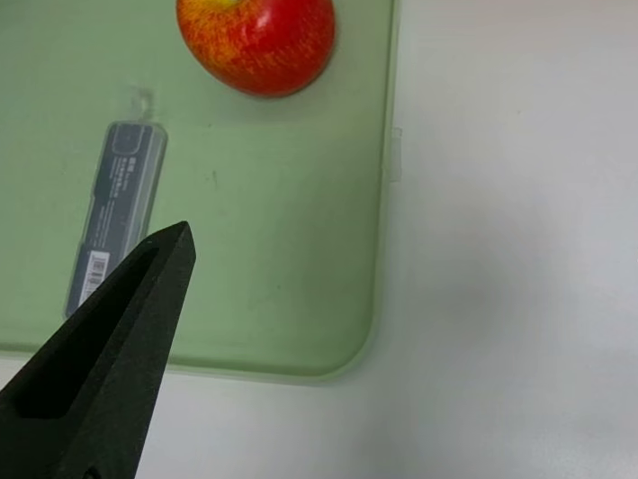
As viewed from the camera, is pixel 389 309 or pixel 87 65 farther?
pixel 87 65

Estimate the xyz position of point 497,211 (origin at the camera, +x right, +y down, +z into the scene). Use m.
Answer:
(0.092, -0.014, 0.295)

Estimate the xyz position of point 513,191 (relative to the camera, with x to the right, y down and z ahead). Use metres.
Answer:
(0.100, -0.025, 0.294)

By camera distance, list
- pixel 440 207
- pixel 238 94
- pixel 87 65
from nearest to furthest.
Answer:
pixel 440 207
pixel 238 94
pixel 87 65

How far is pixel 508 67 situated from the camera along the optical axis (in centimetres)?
31.1

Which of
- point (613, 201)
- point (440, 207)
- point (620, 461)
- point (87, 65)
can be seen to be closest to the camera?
point (620, 461)

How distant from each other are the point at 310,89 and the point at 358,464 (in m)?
0.210

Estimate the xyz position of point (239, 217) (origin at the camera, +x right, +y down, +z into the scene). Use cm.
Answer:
(-4.5, -1.2, 34.3)

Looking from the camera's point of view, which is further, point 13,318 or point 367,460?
point 13,318

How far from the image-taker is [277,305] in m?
0.322

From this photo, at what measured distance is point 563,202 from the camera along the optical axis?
284 mm

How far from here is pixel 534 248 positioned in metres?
0.284

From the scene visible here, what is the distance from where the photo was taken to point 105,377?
8.3 cm

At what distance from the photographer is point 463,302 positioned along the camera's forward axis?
0.289 meters

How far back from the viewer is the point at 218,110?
1.199 ft

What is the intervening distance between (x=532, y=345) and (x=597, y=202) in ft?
0.255

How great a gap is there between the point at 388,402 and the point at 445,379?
0.032 m

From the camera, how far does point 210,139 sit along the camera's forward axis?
0.362 meters

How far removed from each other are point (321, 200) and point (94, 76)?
19.0cm

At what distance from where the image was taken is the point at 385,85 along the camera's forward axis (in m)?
0.331

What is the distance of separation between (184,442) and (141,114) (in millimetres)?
204

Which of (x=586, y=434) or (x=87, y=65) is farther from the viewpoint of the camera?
(x=87, y=65)

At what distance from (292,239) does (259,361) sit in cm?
6.9
